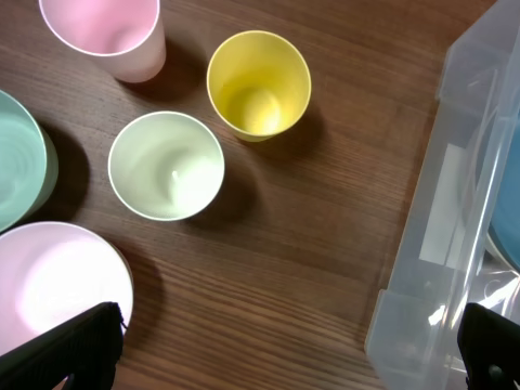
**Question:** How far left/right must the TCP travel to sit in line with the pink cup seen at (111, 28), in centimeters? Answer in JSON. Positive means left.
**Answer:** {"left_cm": 16.5}

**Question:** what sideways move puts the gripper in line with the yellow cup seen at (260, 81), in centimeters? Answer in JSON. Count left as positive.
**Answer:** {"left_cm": 3.0}

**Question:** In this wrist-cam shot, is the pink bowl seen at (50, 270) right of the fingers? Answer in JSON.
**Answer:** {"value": false}

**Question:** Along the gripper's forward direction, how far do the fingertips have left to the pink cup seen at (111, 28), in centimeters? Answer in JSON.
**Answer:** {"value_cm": 28.0}

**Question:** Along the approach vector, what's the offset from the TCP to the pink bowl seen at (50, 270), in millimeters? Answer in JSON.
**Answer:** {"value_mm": 173}

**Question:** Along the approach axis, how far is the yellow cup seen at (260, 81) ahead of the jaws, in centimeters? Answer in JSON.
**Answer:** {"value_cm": 27.0}

